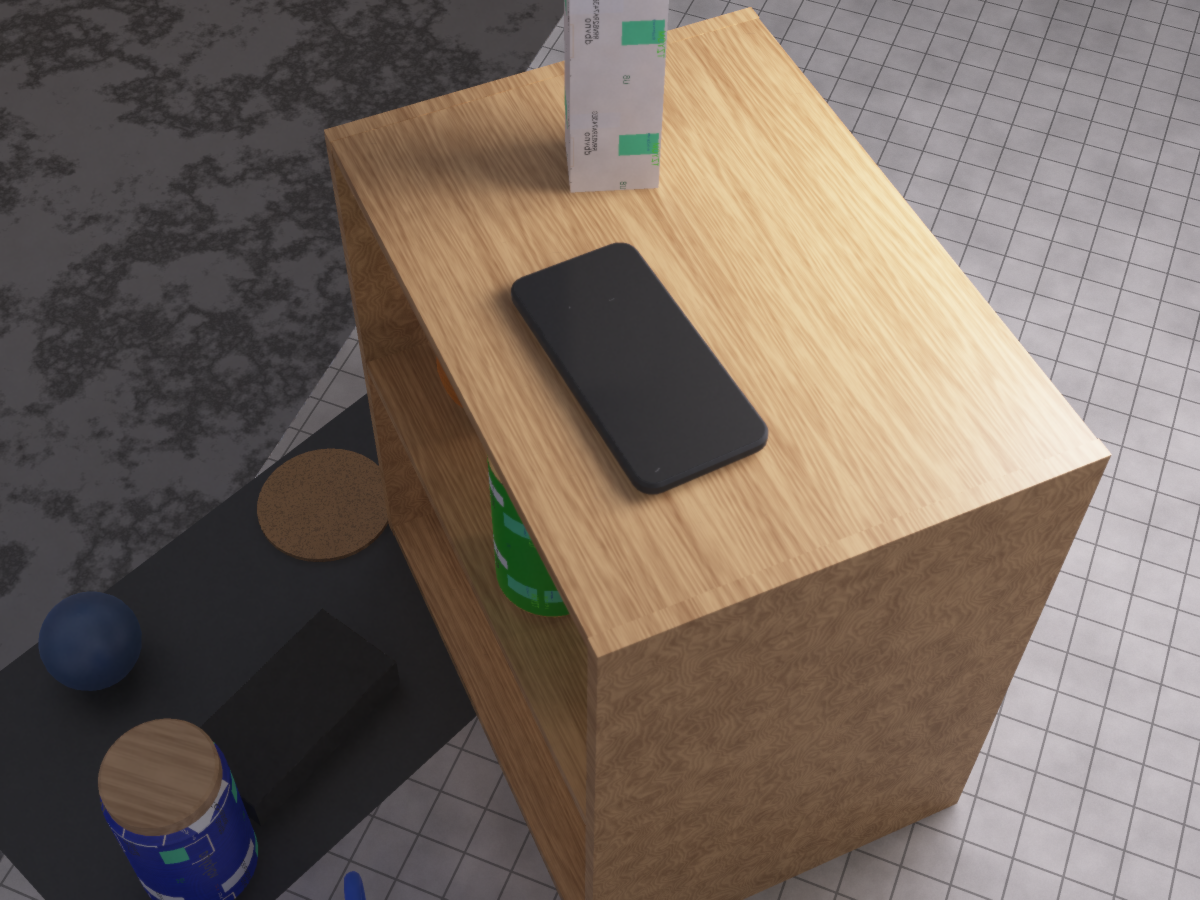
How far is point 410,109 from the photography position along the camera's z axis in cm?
89.3

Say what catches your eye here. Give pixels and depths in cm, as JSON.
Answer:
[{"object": "coaster", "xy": [323, 505], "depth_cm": 119.3}, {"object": "phone", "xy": [638, 368], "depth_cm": 77.2}]

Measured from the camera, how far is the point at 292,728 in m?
1.055

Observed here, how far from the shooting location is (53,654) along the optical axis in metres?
1.059

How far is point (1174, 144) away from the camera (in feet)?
4.745

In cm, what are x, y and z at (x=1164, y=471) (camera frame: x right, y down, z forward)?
(43.0, 1.6, 122.6)

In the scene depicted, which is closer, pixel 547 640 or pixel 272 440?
pixel 547 640

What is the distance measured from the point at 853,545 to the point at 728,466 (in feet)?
0.228

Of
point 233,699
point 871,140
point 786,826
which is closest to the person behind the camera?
point 786,826

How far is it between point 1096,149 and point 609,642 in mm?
939

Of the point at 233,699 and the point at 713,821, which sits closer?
the point at 713,821

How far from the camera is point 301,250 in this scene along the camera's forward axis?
101.61 inches

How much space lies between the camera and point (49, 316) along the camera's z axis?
249.0 centimetres

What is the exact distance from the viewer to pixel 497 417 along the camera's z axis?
764 millimetres

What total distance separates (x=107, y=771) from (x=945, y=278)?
21.37 inches

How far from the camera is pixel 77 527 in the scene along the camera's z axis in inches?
88.76

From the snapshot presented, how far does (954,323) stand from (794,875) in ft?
1.332

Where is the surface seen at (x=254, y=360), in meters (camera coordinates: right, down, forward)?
(-0.524, -0.136, 2.442)
